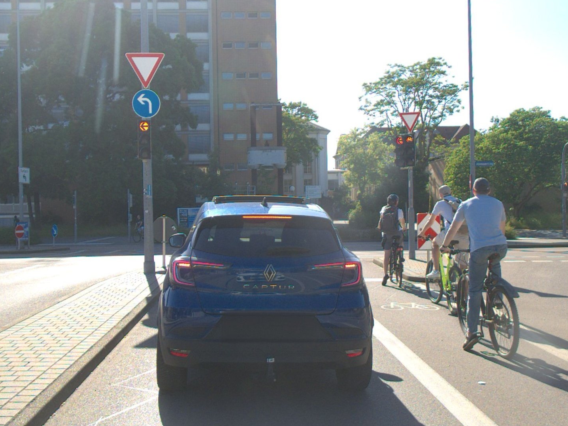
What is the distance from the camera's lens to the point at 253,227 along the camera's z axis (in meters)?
5.00

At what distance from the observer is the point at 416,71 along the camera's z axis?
65.8m

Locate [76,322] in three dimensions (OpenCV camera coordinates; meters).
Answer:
(-2.53, 1.27, 7.71)

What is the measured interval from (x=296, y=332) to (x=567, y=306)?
6647 mm

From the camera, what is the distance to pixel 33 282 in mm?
13747

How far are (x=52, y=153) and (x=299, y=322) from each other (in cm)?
4691

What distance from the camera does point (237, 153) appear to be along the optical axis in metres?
79.3

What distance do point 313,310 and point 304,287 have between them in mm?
174

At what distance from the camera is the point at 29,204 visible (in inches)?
2182

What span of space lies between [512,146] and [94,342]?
135ft

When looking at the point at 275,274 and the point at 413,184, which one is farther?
the point at 413,184

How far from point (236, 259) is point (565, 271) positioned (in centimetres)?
1216

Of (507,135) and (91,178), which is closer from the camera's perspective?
(507,135)

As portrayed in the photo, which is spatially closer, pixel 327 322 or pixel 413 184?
pixel 327 322

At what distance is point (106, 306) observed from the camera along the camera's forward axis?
904 cm

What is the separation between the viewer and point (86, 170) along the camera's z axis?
49576 mm

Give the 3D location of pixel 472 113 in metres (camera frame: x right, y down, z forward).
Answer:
(7.58, -3.82, 25.89)

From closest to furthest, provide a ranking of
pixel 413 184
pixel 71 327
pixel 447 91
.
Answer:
pixel 71 327 → pixel 413 184 → pixel 447 91

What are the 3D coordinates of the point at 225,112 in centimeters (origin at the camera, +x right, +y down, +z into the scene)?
(-723, -1198, 7913)

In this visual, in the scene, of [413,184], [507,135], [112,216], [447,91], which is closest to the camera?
[413,184]

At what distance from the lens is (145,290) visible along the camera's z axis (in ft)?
35.2

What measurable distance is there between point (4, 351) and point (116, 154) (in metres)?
47.1

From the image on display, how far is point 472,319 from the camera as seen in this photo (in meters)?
7.05
